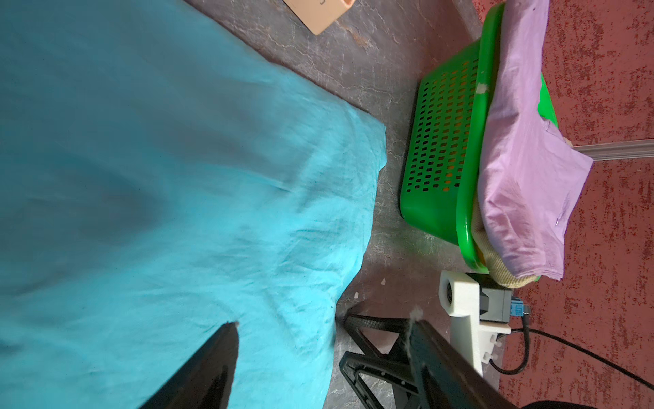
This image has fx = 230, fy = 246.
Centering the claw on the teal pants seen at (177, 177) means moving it 8.2 centimeters left and 4.2 centimeters up.
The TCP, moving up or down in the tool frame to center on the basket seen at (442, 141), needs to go 3.1 centimeters up.
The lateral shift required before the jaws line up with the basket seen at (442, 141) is 12.7 centimeters right.
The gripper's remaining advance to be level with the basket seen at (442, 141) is 18.6 centimeters.
